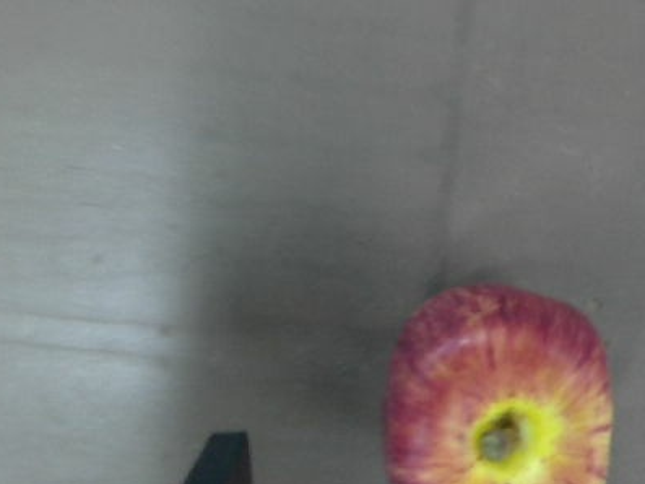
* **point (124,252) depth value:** 24 centimeters
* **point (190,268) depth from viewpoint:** 24 centimeters
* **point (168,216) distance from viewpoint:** 24 centimeters
